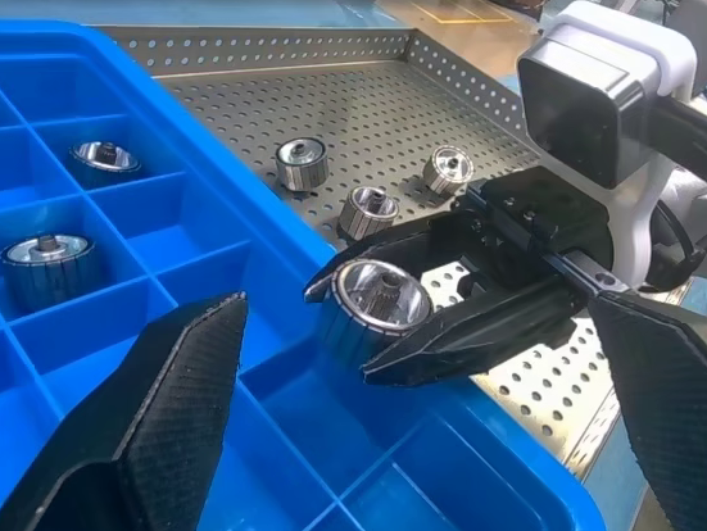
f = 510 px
real distance pixel 236,77 to pixel 66,223: 268 mm
pixel 42,190 distance from viewpoint: 248 mm
pixel 66,223 vs pixel 236,77 nearer: pixel 66,223
sensor-to-pixel 486,109 distance: 571 mm
